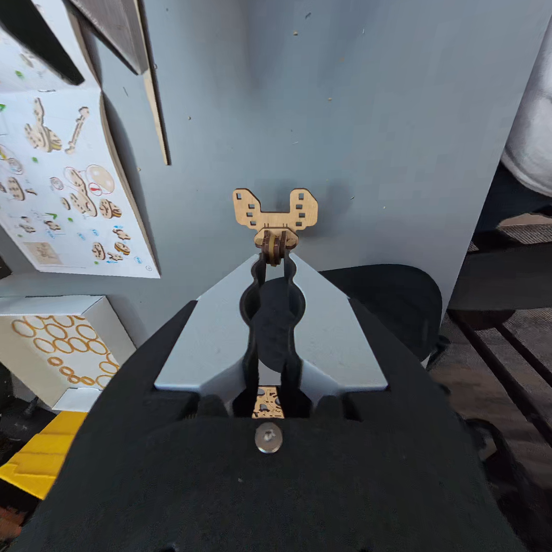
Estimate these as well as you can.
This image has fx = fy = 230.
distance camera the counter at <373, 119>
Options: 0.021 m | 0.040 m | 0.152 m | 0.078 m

0.152 m

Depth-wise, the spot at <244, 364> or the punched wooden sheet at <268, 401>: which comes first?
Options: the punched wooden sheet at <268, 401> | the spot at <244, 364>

the spot at <244, 364>

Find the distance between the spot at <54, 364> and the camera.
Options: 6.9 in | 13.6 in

13.6 in

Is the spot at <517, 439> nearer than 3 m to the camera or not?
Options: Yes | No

Yes

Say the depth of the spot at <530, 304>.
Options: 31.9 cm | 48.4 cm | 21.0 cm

31.9 cm

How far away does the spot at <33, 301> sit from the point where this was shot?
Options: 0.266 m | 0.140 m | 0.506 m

0.266 m

